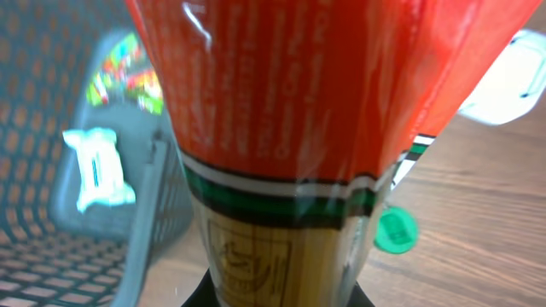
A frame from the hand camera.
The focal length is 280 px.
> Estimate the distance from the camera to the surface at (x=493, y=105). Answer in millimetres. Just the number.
452
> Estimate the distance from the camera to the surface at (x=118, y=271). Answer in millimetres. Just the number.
345
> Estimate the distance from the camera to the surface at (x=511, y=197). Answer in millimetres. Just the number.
478
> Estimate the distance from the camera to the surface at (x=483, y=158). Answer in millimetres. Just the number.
489
